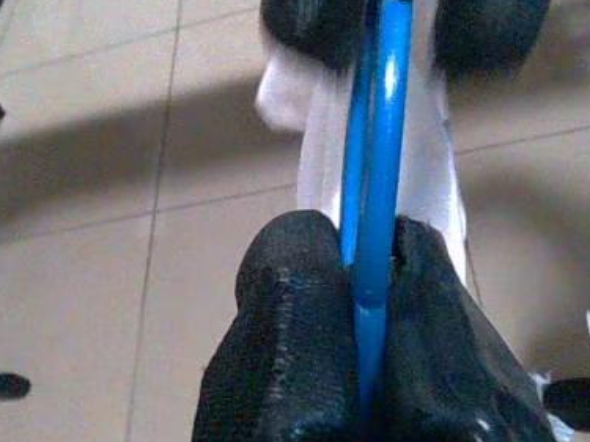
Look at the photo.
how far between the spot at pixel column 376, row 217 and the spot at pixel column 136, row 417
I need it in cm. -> 95.5 cm.
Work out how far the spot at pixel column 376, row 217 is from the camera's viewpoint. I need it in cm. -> 7.3 cm.
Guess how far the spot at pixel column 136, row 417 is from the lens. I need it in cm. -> 94.9 cm.
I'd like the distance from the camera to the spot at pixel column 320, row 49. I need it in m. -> 0.077 m.
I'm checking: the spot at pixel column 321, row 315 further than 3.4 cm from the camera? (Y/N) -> Y.
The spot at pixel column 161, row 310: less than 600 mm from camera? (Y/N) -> N.
